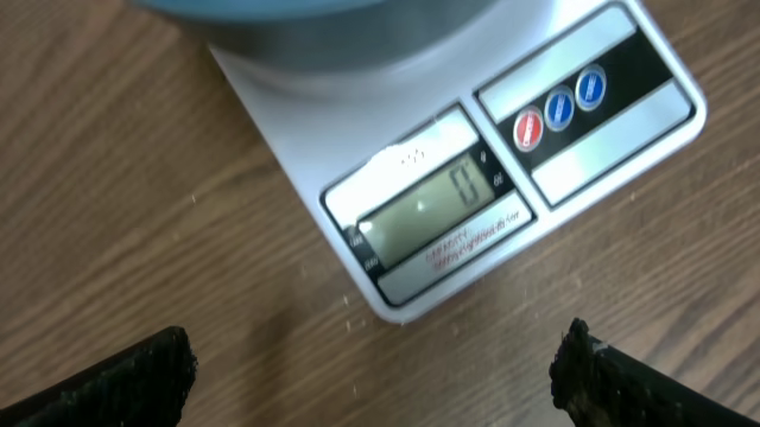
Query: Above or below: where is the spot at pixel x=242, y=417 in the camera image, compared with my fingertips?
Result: below
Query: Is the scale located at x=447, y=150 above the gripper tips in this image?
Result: yes
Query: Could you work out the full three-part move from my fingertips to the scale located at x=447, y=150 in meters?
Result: right 0.026m; up 0.028m; forward 0.076m
